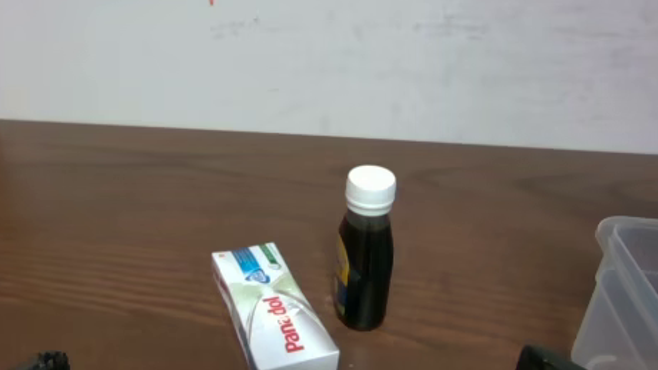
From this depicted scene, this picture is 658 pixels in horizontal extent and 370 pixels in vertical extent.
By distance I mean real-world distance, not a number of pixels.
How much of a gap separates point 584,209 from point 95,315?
459 millimetres

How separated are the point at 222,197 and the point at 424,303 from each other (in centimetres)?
22.9

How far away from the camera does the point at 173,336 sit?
1.000 ft

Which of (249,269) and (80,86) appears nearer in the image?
(249,269)

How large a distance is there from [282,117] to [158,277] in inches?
11.65

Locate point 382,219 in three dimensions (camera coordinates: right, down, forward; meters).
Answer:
(0.032, 0.021, 0.287)

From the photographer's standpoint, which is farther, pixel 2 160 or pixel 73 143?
pixel 73 143

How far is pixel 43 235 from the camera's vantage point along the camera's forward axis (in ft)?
1.30

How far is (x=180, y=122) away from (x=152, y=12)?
0.14 metres

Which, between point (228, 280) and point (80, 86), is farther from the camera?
point (80, 86)

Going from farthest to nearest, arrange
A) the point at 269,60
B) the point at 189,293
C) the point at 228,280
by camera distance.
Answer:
the point at 269,60 > the point at 189,293 > the point at 228,280

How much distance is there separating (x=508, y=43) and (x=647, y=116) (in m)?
0.19

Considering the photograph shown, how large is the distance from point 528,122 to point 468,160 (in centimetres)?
8.8

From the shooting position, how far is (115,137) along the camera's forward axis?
589mm

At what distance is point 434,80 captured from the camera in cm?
56.1

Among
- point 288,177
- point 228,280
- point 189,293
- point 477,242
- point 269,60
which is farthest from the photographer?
point 269,60

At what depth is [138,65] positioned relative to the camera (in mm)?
566

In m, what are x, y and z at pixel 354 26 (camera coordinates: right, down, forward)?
(0.026, -0.176, 0.531)

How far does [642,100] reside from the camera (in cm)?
56.5

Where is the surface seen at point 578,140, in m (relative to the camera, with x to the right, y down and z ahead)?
(0.299, -0.053, 0.594)

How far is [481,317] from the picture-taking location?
0.34 metres

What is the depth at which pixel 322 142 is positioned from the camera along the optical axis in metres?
0.60

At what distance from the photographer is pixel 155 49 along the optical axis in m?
0.55
